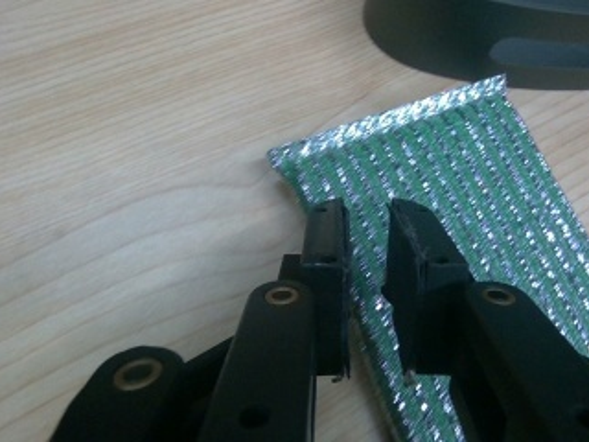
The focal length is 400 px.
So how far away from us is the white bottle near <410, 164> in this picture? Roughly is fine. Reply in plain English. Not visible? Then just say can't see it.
can't see it

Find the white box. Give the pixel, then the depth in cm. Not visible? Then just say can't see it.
can't see it

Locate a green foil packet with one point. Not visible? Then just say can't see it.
<464, 212>

